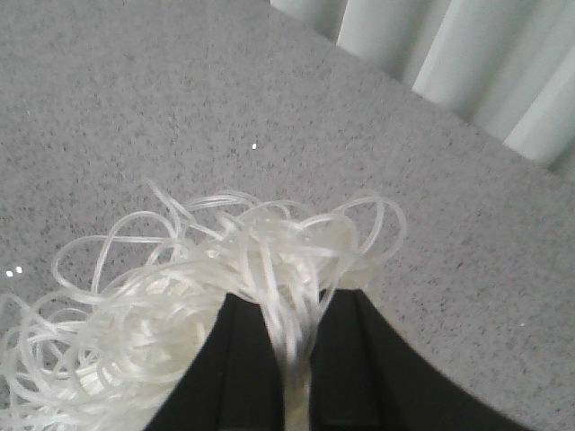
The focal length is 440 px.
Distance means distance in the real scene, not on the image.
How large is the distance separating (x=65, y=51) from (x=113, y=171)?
0.203 meters

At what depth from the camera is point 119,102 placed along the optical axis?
0.477 m

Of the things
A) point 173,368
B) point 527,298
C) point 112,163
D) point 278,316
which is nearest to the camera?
point 278,316

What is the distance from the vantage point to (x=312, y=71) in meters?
0.561

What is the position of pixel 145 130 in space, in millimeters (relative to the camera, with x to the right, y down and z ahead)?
(-142, -76, 455)

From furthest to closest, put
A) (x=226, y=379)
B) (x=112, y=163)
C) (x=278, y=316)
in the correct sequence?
(x=112, y=163)
(x=278, y=316)
(x=226, y=379)

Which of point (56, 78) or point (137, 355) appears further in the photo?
point (56, 78)

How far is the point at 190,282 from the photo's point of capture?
0.451 feet

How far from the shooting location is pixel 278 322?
10.1 cm

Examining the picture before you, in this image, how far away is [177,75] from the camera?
0.519 meters

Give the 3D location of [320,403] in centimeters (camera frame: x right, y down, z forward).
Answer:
(0.6, 3.4, 7.6)

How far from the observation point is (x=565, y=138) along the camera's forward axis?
0.486m

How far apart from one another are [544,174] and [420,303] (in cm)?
24.2

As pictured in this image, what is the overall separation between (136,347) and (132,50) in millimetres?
478

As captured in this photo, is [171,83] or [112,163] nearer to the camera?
[112,163]

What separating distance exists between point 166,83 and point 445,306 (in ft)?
1.232

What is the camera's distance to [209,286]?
0.434 feet

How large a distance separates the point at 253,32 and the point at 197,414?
59.4 centimetres

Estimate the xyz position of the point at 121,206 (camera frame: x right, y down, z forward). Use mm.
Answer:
(-144, 1, 393)

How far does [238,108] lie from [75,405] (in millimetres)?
397

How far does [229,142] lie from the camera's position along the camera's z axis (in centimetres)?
46.0

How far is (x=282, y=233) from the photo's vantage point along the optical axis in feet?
0.426
